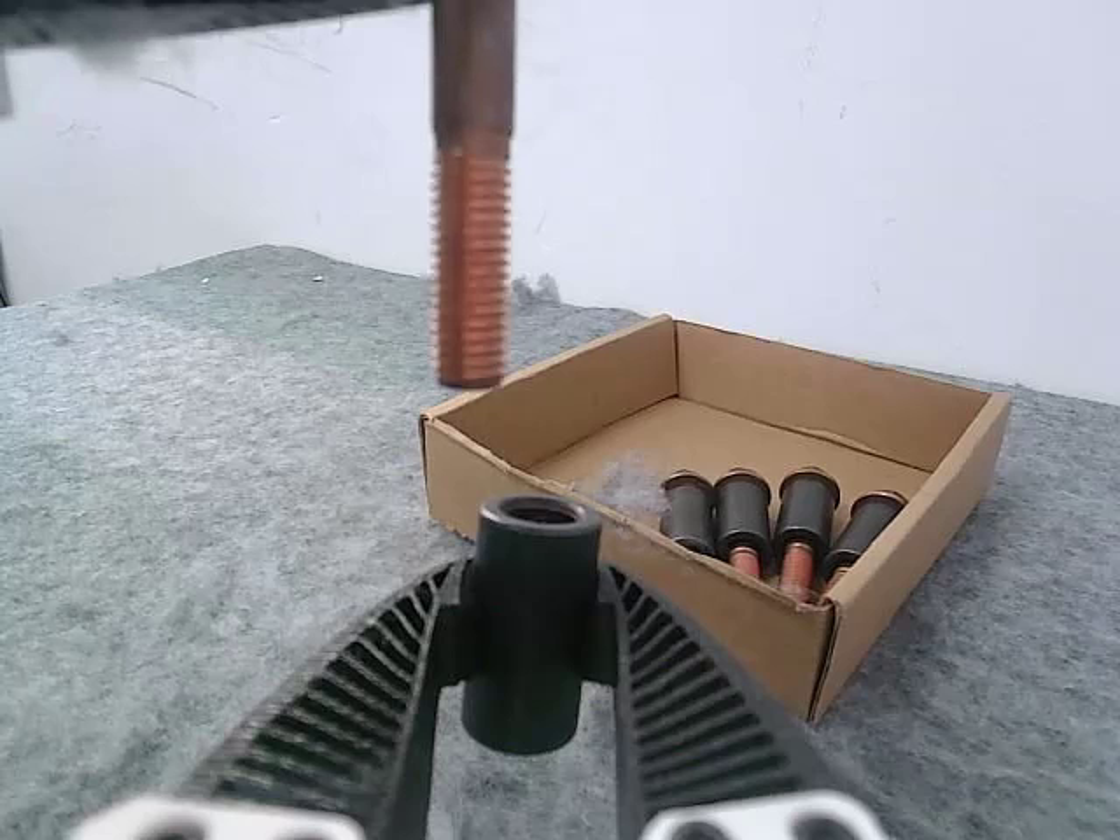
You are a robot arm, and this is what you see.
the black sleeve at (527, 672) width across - 2.0 cm
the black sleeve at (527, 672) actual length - 3.9 cm
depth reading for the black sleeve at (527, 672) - 11.6 cm
